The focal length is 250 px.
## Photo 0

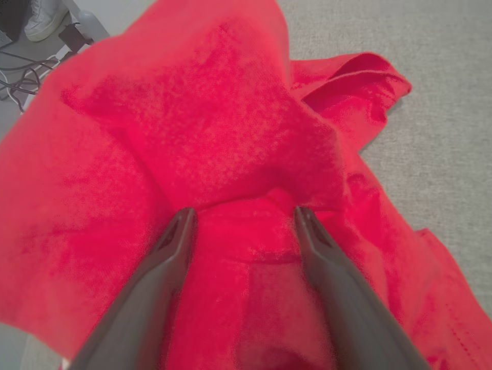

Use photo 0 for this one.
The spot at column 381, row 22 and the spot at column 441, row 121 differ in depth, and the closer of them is the spot at column 441, row 121.
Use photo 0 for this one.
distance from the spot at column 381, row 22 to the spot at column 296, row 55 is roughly 3.2 inches
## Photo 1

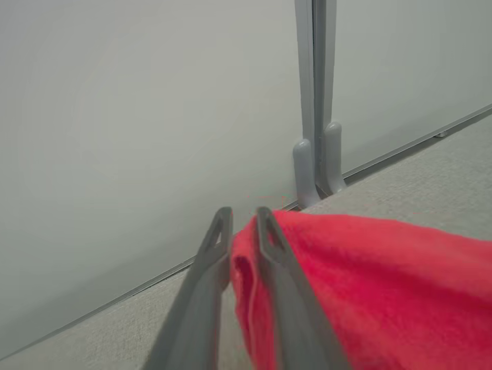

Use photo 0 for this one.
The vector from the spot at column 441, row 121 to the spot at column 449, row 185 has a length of 1.8 inches.
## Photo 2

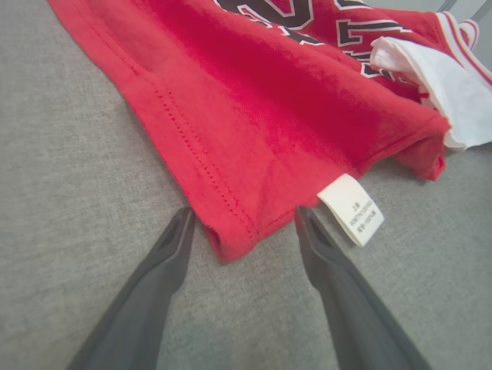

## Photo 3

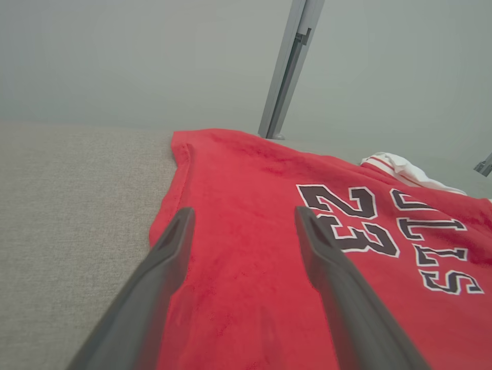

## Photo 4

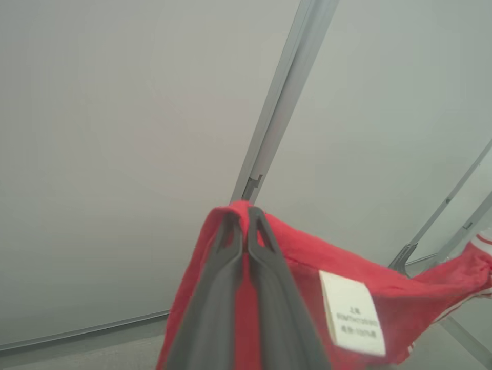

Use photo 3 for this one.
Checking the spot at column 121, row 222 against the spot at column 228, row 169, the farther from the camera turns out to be the spot at column 228, row 169.
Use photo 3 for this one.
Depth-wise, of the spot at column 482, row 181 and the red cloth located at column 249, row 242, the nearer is the red cloth located at column 249, row 242.
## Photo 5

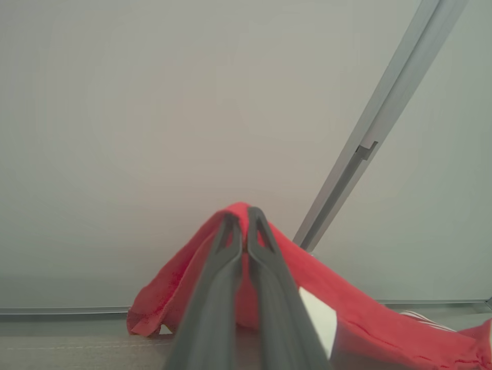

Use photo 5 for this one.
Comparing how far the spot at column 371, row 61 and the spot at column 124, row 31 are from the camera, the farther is the spot at column 371, row 61.
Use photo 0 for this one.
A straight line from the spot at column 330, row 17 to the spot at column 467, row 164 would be 6.9 inches long.
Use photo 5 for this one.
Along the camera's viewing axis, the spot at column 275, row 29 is 10.4 inches out.
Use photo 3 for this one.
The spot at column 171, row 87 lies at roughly 21.4 inches from the camera.
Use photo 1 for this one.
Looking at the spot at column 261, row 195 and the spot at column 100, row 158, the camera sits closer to the spot at column 100, row 158.
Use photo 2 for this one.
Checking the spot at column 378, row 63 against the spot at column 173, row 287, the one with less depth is the spot at column 173, row 287.
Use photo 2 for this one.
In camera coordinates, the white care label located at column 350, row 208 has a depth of 4.7 inches.
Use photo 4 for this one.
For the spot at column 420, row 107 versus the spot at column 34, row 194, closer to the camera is the spot at column 34, row 194.
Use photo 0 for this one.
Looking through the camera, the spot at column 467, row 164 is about 5.7 inches away.
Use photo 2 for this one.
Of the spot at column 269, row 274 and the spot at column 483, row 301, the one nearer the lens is the spot at column 269, row 274.
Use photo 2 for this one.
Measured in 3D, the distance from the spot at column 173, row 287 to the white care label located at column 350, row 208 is 3.3 inches.
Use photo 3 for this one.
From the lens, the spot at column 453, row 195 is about 10.3 inches away.
